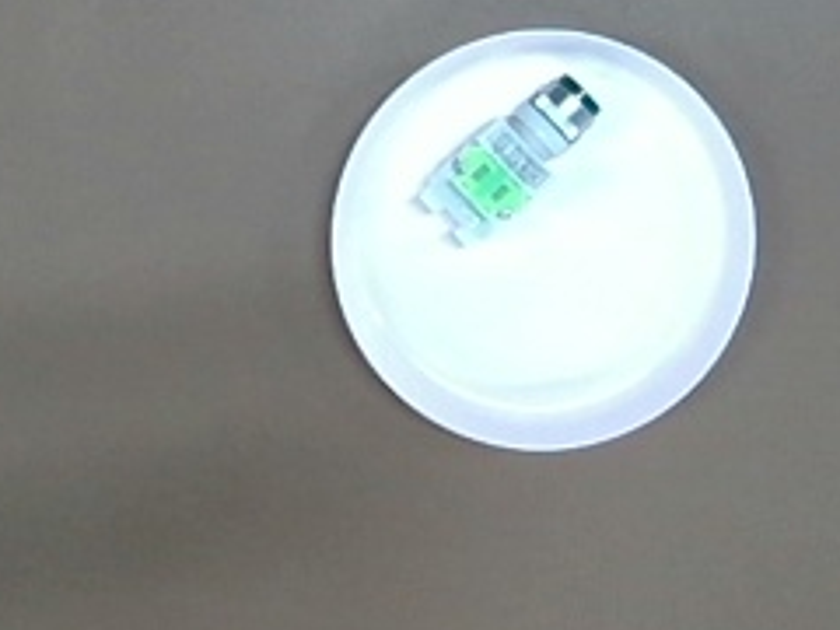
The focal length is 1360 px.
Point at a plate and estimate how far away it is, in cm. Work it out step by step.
Position in the image: (561, 330)
Endpoints: (330, 241), (754, 241)
Apparent span = 754 - 330 = 424 px
True span: about 18.5 cm
Depth = focal length * true span / apparent span = 1360 * 18.5 / 424 = 59.3 cm
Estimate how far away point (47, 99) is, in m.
0.60
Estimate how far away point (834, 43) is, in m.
0.59
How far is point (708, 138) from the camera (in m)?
0.59
